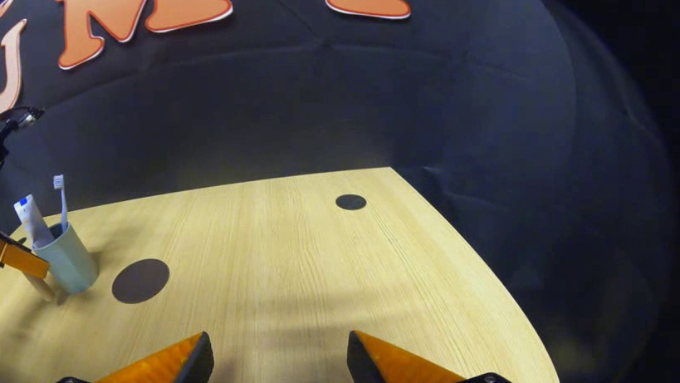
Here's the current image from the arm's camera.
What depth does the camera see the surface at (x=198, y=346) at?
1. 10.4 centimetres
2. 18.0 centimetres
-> 1
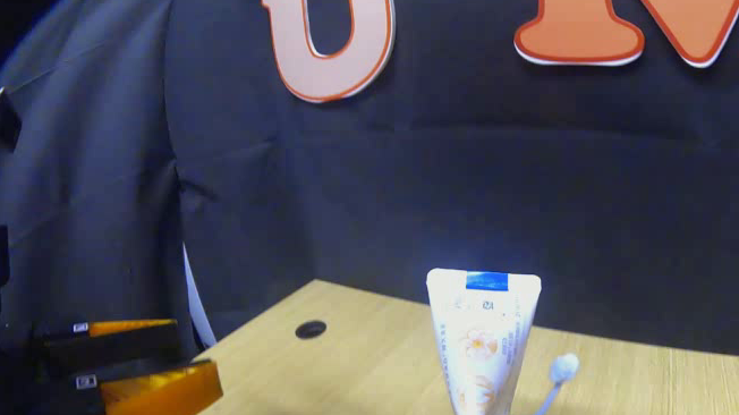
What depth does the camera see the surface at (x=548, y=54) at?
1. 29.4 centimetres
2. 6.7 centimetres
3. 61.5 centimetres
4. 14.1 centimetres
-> 1
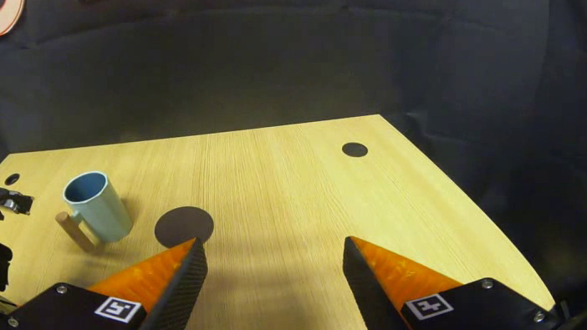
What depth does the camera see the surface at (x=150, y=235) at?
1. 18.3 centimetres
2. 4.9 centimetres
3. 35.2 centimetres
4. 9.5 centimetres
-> 3
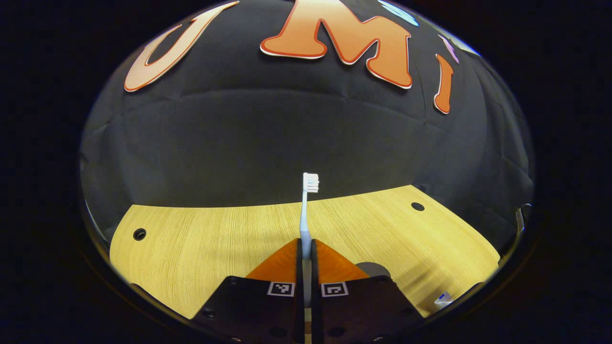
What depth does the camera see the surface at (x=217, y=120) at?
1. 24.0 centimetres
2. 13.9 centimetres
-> 1
